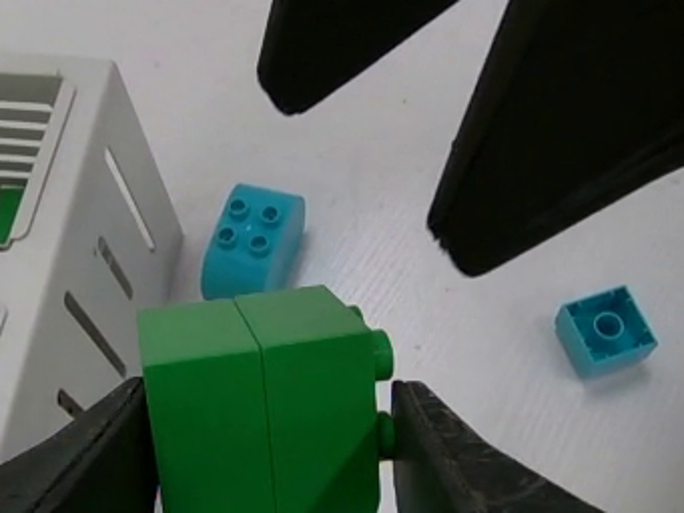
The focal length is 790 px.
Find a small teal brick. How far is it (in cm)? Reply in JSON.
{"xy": [251, 251], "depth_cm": 35.7}
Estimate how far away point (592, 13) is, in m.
0.09
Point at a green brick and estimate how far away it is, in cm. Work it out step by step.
Location: (203, 361)
Edge pixels: (158, 462), (267, 446)
Size in the image = √((267 - 158)² + (462 - 446)²) = 110 px
True size ≈ 1.8 cm
Depth = focal length · true size / size in the image = 790 · 1.8 / 110 = 12.9 cm
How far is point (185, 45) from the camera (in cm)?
46.8
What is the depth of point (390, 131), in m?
0.43
